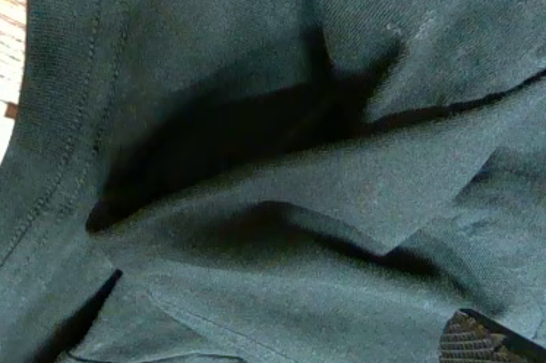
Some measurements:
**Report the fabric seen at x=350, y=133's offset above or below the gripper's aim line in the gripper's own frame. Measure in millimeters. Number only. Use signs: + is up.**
14

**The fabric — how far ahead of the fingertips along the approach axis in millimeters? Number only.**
66

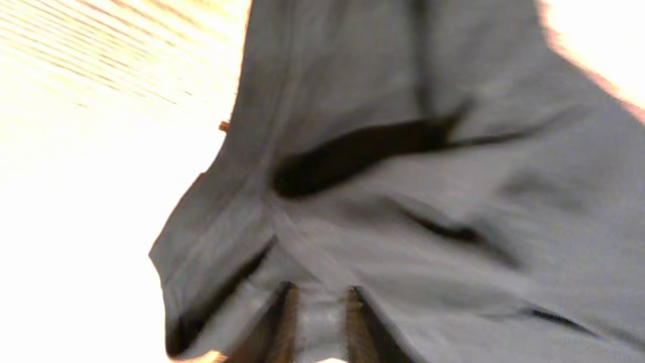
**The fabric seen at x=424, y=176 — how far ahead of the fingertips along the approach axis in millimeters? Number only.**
83

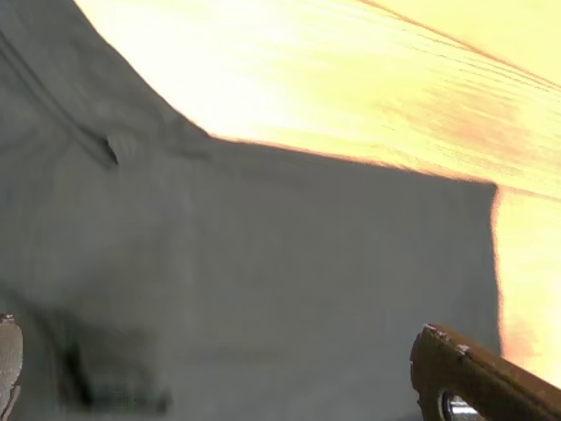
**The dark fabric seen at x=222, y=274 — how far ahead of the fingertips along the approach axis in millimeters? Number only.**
183

